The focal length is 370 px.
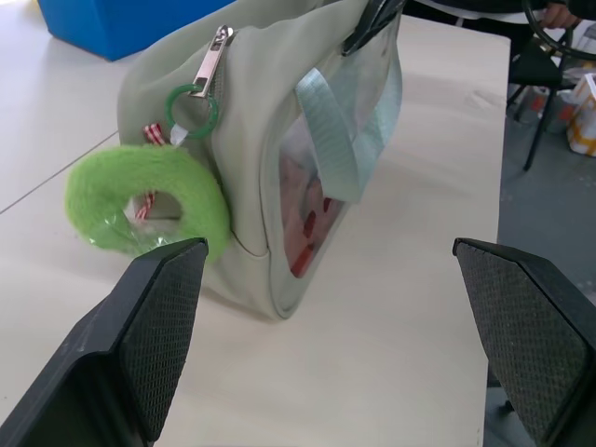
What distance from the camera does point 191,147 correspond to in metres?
0.157

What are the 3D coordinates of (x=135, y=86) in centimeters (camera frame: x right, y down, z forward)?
(-7.2, -6.2, 16.1)

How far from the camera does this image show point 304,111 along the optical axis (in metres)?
0.168

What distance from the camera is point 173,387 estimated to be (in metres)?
0.077

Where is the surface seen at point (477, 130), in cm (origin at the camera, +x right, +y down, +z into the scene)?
(21.9, -11.6, 44.6)

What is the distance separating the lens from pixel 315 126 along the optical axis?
0.567 feet

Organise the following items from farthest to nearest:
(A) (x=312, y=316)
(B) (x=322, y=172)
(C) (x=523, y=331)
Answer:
(A) (x=312, y=316)
(B) (x=322, y=172)
(C) (x=523, y=331)

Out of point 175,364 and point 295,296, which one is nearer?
point 175,364

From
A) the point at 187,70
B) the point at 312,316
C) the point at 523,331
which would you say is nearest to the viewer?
the point at 523,331

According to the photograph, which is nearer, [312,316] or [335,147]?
[335,147]

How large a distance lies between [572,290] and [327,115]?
0.127m

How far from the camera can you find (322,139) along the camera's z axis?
0.178m

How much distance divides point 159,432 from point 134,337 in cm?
2.3

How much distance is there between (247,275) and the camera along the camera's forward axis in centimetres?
19.1

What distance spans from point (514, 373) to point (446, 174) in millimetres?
329

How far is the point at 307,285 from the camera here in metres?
0.260

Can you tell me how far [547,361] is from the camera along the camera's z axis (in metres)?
0.066

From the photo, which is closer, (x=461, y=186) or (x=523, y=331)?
(x=523, y=331)

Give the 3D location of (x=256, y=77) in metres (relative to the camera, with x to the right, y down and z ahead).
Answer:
(-0.017, -0.060, 0.147)

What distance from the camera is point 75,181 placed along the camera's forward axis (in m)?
0.143

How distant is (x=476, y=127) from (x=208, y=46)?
396 millimetres

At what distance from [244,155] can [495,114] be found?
45.1 cm

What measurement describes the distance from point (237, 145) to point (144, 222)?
0.177 feet
